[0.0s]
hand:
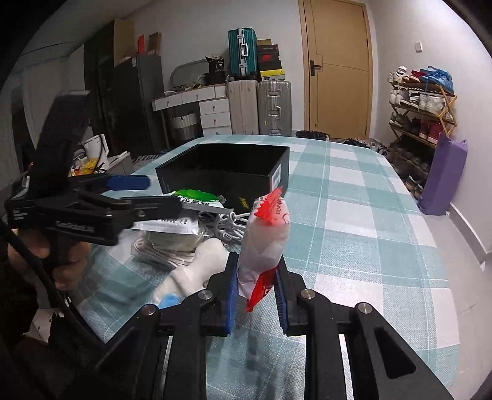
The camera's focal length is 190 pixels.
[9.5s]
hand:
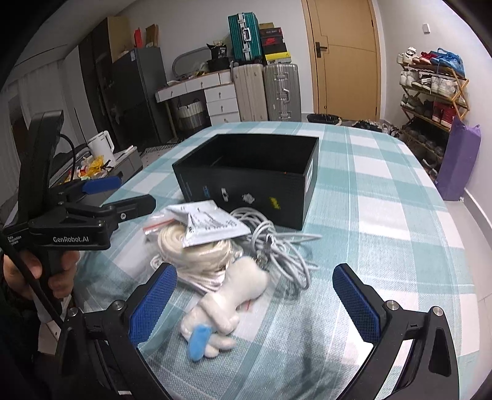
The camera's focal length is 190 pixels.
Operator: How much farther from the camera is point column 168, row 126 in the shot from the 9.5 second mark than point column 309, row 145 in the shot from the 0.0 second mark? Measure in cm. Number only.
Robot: 156.2
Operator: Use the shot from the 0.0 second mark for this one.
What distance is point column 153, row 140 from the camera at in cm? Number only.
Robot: 206.5
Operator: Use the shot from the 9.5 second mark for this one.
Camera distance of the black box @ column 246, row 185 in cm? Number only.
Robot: 20.6
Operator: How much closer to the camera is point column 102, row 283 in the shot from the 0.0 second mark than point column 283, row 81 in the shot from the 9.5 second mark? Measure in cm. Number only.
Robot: 133.4
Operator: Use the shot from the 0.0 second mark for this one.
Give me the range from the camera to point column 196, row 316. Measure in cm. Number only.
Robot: 5.9
